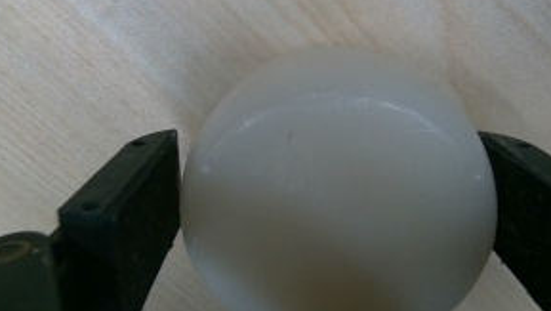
**Question:** Give a pixel on a smooth white ball, and its distance along the optical axis in inches.
**Answer:** (338, 197), 2.9 inches

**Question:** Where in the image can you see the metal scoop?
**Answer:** no metal scoop in this image

**Question:** Next, the distance between the point at (372, 275) and the point at (189, 277).
**Answer:** 3.0 inches

